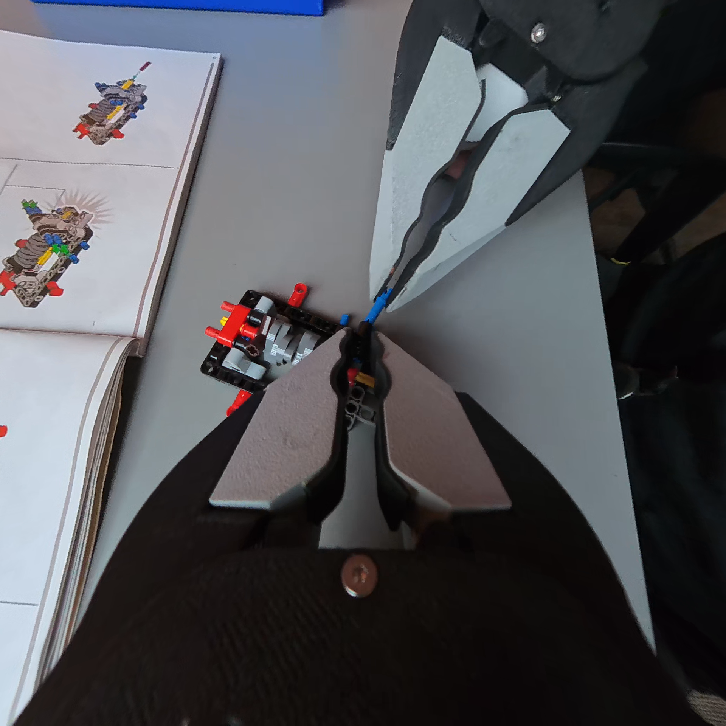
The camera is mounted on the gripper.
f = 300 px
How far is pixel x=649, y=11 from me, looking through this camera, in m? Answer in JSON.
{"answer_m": 0.107}
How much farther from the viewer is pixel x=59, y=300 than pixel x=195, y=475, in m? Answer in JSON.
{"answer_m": 0.110}
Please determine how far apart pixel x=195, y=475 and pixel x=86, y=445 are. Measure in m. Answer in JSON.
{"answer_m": 0.118}
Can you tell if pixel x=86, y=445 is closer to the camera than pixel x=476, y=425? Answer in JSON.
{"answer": false}
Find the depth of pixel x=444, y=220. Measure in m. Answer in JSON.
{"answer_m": 0.137}
